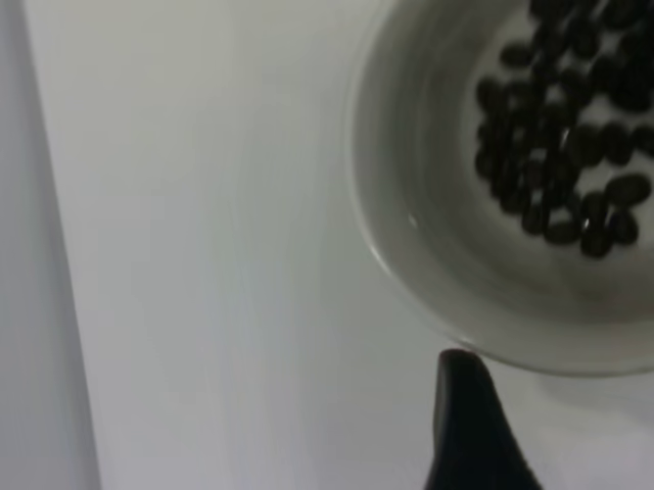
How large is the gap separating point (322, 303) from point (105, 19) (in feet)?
0.44

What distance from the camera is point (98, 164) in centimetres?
25.7

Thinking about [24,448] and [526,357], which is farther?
[24,448]

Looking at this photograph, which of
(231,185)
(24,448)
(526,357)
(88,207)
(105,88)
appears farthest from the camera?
(24,448)

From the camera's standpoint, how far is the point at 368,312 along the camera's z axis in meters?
0.20

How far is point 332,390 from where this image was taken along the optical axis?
22.3cm

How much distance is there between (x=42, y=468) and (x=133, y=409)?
88 mm

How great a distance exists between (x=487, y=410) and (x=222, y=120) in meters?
0.15

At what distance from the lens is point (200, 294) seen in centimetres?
24.4

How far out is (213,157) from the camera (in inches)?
8.92

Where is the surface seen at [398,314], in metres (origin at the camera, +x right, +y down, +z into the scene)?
(0.021, 0.020, 0.201)

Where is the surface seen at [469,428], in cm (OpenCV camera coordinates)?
(2.0, 2.6, 9.4)

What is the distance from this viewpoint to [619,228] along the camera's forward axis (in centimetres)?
16.7

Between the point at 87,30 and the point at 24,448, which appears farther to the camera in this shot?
the point at 24,448

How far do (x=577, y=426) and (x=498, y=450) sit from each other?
10.6 centimetres

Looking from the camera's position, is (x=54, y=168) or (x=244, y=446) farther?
(x=54, y=168)

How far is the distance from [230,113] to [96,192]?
0.08 meters

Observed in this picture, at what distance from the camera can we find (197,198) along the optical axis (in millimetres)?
235

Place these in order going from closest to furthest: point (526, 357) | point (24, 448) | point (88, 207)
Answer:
point (526, 357) → point (88, 207) → point (24, 448)

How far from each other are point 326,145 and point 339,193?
16mm

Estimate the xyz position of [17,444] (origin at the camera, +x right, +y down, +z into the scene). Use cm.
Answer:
(-16.7, 10.2, 33.4)

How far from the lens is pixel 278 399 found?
236 mm

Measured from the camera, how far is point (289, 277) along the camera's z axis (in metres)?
0.22
